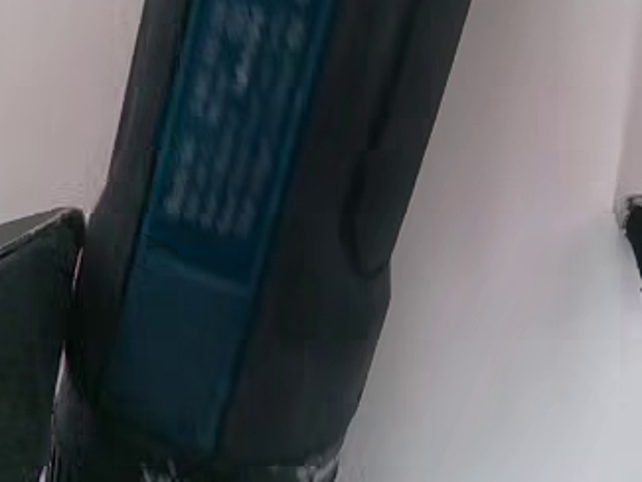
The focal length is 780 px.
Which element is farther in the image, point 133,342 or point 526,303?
point 526,303

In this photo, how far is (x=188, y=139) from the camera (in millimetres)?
73

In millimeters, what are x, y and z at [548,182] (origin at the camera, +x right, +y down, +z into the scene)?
(32, -8, 111)

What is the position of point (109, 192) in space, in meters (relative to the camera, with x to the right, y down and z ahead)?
(-0.023, -0.005, 0.084)

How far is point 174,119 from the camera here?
0.239 feet

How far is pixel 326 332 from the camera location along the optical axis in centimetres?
8.4

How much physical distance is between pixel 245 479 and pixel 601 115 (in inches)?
2.67

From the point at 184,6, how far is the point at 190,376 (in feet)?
0.12

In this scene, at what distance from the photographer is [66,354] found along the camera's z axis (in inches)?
3.66

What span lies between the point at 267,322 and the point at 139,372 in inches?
0.61

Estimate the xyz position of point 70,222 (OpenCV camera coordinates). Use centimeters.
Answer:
(-3.0, -0.2, 9.3)

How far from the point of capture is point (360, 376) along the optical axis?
0.09 m

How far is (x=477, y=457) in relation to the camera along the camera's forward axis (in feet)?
0.40

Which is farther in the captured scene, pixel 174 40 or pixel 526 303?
pixel 526 303

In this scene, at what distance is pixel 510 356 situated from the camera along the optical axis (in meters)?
0.12

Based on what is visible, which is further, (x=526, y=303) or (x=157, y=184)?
(x=526, y=303)

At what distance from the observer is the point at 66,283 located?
91 mm

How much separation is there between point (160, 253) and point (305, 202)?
16 millimetres

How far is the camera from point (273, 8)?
6.8cm
